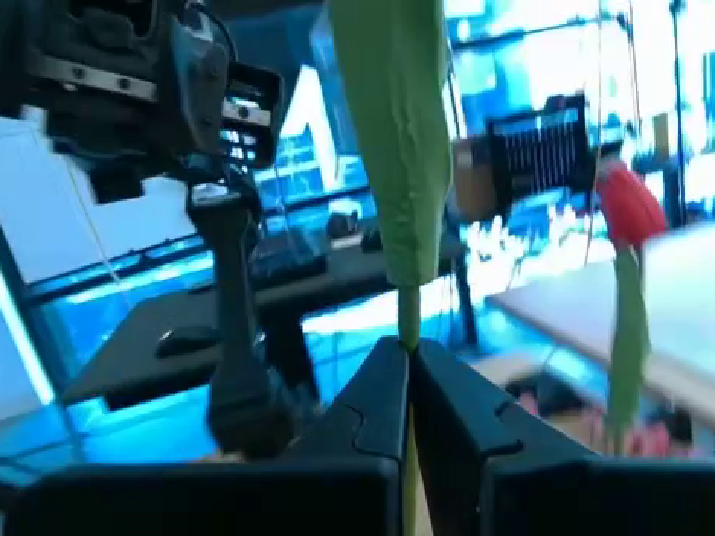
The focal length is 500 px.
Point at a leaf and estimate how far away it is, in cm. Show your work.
Pixel: (630, 340)
Edge pixels: (626, 432), (635, 254)
Size in pixels = √((635 - 626)² + (432 - 254)²) = 178 px
Physical size ≈ 9.8 cm
Depth = focal length · physical size / size in pixels = 500 · 9.8 / 178 = 27.5 cm
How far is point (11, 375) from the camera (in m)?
2.769
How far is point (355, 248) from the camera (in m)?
1.094
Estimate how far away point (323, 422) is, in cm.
6.8
